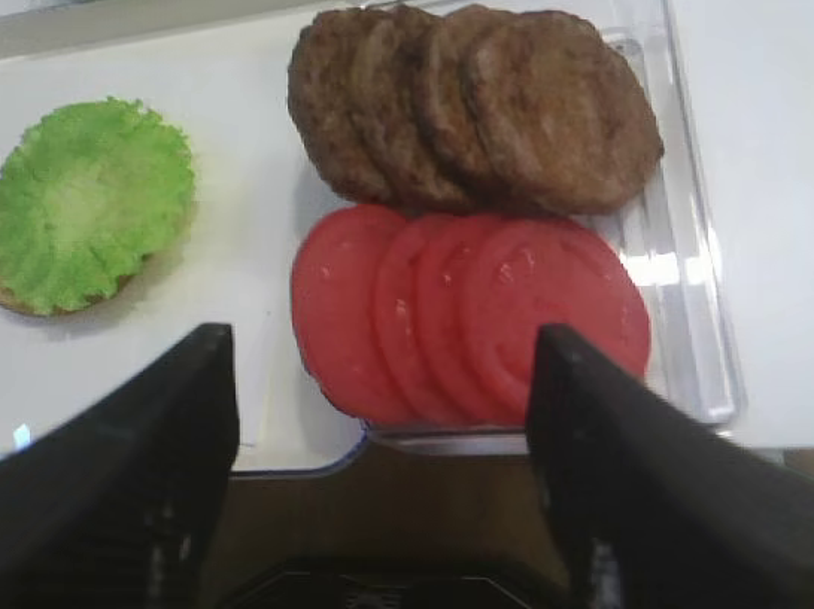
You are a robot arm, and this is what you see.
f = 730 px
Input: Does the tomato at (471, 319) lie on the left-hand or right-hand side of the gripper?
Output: right
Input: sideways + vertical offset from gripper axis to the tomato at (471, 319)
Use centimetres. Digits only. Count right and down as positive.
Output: (3.4, 6.4)
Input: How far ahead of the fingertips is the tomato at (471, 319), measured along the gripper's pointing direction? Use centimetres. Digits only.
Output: 13.7
